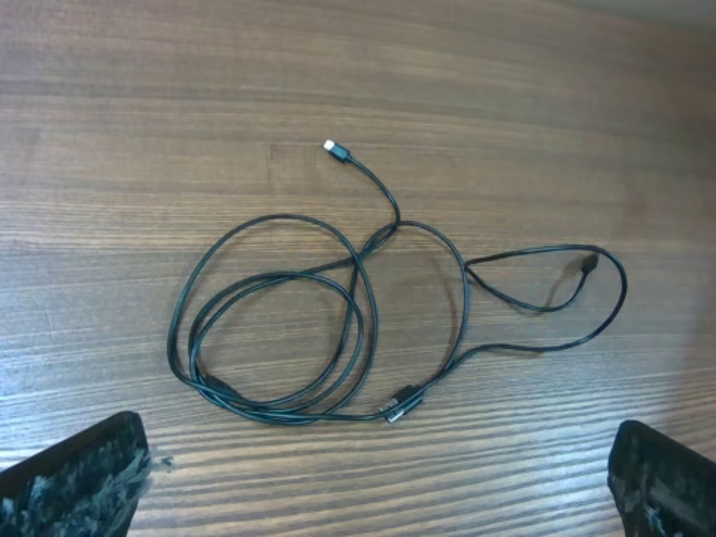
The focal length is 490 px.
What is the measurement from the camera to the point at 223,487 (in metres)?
0.280

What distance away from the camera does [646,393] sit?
1.244 ft

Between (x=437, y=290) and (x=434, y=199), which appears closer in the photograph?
(x=437, y=290)

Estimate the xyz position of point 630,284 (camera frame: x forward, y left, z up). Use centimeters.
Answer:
(42.8, -25.0, -1.4)

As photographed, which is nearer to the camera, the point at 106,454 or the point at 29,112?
the point at 106,454

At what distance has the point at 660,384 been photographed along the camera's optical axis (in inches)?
15.21

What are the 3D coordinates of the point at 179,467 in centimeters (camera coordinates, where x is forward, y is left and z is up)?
(27.9, 10.1, -11.3)

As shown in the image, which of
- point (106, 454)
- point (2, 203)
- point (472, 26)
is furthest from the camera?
point (472, 26)

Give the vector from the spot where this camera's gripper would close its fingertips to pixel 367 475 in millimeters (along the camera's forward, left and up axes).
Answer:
(206, -2, -95)

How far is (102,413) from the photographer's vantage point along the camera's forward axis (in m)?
0.283

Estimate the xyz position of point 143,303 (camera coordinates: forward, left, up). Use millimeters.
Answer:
(317, 136, -23)

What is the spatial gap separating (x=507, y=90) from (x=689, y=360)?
1.050 feet

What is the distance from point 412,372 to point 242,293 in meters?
0.130

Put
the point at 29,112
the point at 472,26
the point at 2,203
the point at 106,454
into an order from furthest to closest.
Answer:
the point at 472,26, the point at 29,112, the point at 2,203, the point at 106,454

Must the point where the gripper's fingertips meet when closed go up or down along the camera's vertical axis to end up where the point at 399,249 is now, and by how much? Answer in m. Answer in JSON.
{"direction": "up", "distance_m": 0.049}

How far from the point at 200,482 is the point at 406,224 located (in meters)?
0.236

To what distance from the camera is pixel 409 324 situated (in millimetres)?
355

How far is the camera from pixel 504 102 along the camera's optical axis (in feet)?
1.645

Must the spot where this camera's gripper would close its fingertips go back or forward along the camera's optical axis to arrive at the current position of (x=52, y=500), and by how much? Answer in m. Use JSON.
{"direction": "back", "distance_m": 0.024}

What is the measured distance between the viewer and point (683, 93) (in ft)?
1.983

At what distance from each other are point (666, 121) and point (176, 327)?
590mm

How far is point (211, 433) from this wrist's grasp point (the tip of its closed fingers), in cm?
22.6

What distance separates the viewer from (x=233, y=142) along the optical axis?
0.392m

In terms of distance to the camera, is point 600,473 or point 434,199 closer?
point 600,473

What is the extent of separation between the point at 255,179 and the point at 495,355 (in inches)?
9.00

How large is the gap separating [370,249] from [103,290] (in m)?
0.184

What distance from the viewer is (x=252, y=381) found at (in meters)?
0.310
